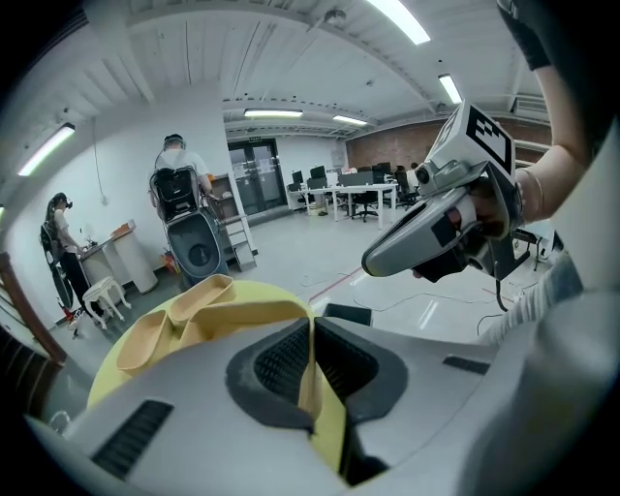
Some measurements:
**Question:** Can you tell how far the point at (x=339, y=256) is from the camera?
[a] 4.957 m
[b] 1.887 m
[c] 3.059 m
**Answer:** b

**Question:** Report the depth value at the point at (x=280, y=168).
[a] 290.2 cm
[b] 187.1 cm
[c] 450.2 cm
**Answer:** c

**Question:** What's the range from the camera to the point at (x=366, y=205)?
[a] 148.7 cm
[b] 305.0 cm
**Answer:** b

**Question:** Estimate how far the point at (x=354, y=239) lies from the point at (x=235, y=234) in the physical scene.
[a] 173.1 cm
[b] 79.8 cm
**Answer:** a

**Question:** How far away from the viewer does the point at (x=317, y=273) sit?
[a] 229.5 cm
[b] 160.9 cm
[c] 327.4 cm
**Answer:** b

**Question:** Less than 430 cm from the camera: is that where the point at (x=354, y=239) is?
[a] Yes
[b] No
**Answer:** a

